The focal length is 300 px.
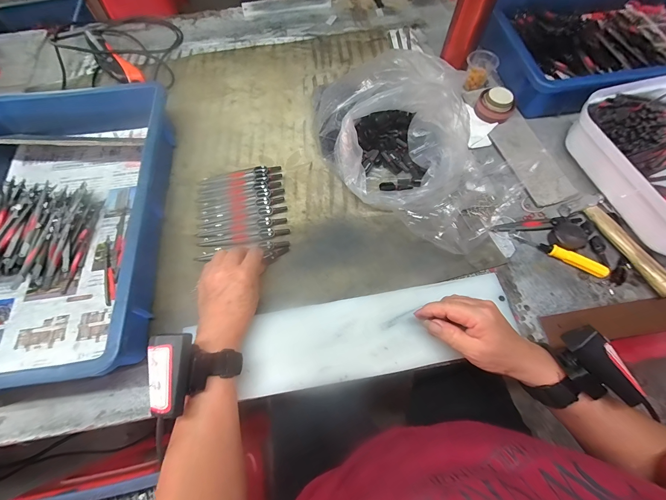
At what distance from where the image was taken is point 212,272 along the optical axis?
0.347m

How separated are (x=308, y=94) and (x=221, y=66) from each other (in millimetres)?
191

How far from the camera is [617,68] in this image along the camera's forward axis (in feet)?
1.883

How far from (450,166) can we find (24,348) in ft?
1.978

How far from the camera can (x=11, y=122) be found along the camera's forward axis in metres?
0.485

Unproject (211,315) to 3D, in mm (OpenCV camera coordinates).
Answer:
(-133, 71, 331)

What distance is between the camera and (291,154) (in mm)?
506

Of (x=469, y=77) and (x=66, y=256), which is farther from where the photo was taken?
(x=469, y=77)

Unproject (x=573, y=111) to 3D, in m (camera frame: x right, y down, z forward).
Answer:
(0.396, -0.228, 0.497)

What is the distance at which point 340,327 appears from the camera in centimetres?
36.8

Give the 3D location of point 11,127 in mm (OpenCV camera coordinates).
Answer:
(-519, -196, 487)

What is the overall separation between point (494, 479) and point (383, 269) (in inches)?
9.43

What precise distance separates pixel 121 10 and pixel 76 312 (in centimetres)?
197.9

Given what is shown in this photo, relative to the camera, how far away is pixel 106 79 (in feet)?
1.940

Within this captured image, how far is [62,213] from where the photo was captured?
41.4 cm

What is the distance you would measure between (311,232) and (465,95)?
39.1 cm

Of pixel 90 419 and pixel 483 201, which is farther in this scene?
pixel 483 201

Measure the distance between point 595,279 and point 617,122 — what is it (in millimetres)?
258

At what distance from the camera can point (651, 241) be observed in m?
0.394

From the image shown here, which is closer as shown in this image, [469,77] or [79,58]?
[469,77]

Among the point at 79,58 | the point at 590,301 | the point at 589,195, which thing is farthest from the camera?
the point at 79,58

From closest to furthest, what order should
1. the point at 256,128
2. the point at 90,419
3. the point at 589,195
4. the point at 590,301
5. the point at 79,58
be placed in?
the point at 90,419 < the point at 590,301 < the point at 589,195 < the point at 256,128 < the point at 79,58

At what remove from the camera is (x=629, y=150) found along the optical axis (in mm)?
451
